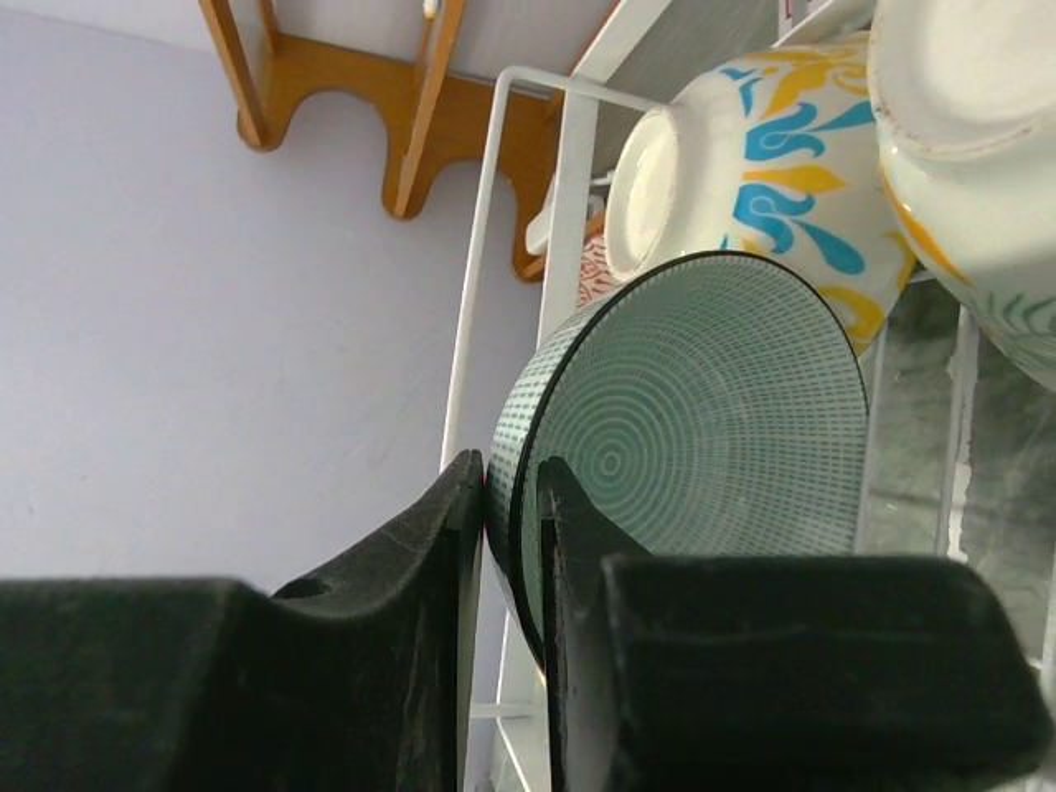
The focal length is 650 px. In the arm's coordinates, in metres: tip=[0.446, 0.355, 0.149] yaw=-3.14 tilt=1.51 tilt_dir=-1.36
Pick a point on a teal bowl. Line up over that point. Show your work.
Teal bowl: pixel (710, 429)
Where the gripper would land: (872, 501)
Gap right in the picture ≈ -0.011 m
Gap up in the picture ≈ 0.020 m
Picture right, in the arm's axes = (cos(yaw), sin(yaw)) = (cos(-3.14), sin(-3.14)) = (-1.000, -0.002)
Picture up, in the arm's axes = (-sin(yaw), cos(yaw)) = (0.002, -1.000)
Move = gap right × picture right + gap up × picture up = -0.011 × (-1.000, -0.002) + 0.020 × (0.002, -1.000) = (0.011, -0.020) m
New position = tip + move = (0.446, 0.355) + (0.011, -0.020) = (0.457, 0.335) m
Distance to move = √(0.011² + (-0.020)²) = 0.023 m
Lined up to begin with (within 0.02 m)? 0.023 ≥ 0.02, so no
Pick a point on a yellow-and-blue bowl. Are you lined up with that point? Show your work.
Yellow-and-blue bowl: pixel (768, 165)
Where the gripper would land: (872, 501)
Gap right in the picture ≈ 0.036 m, after correcting for the viewing angle (in raw pixels, the point is left of the landing spot)
Gap up in the picture ≈ 0.075 m
Picture right, in the arm's axes = (cos(yaw), sin(yaw)) = (cos(-3.14), sin(-3.14)) = (-1.000, -0.002)
Picture up, in the arm's axes = (-sin(yaw), cos(yaw)) = (0.002, -1.000)
Move = gap right × picture right + gap up × picture up = 0.036 × (-1.000, -0.002) + 0.075 × (0.002, -1.000) = (-0.036, -0.075) m
New position = tip + move = (0.446, 0.355) + (-0.036, -0.075) = (0.410, 0.280) m
Distance to move = √((-0.036)² + (-0.075)²) = 0.083 m
Lined up (within 0.02 m)? 0.083 ≥ 0.02, so no
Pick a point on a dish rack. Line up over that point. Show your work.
Dish rack: pixel (476, 248)
Where the gripper would land: (872, 501)
Gap right in the picture ≈ -0.056 m
Gap up in the picture ≈ 0.106 m
Picture right, in the arm's axes = (cos(yaw), sin(yaw)) = (cos(-3.14), sin(-3.14)) = (-1.000, -0.002)
Picture up, in the arm's axes = (-sin(yaw), cos(yaw)) = (0.002, -1.000)
Move = gap right × picture right + gap up × picture up = -0.056 × (-1.000, -0.002) + 0.106 × (0.002, -1.000) = (0.056, -0.106) m
New position = tip + move = (0.446, 0.355) + (0.056, -0.106) = (0.502, 0.249) m
Distance to move = √(0.056² + (-0.106)²) = 0.120 m
Lined up to begin with (within 0.02 m)? 0.120 ≥ 0.02, so no
